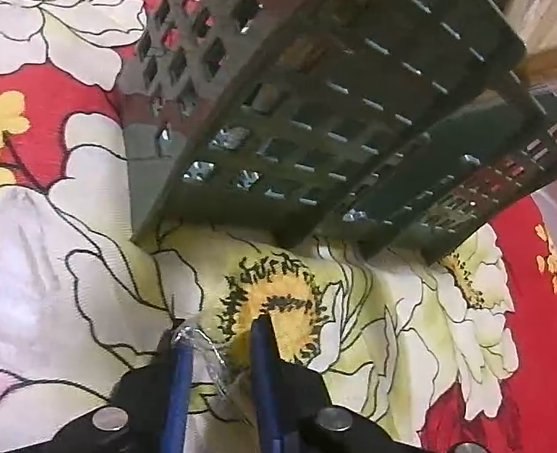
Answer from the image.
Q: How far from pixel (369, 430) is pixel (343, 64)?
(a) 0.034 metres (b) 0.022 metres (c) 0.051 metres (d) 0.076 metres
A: (d) 0.076 metres
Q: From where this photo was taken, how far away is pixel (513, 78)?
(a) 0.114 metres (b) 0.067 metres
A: (a) 0.114 metres
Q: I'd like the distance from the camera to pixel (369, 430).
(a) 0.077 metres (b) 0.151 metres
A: (a) 0.077 metres
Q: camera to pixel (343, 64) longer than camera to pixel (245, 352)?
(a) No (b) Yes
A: (a) No
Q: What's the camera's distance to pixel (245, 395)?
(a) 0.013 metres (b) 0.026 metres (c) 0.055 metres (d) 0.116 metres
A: (d) 0.116 metres
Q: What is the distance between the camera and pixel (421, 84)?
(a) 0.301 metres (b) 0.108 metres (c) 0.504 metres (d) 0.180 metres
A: (b) 0.108 metres
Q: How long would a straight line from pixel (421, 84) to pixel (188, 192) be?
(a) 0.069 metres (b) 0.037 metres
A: (a) 0.069 metres
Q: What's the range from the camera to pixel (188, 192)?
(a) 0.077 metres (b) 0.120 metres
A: (b) 0.120 metres
